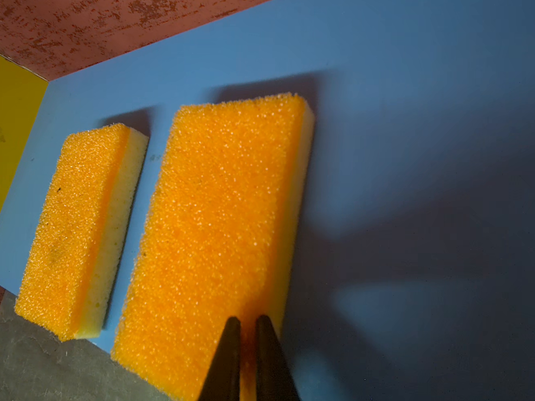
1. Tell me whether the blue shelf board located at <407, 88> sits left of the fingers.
no
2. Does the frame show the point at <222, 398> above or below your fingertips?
below
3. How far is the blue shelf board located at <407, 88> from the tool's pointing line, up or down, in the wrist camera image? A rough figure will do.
0.07 m up
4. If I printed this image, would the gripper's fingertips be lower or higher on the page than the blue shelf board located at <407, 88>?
lower
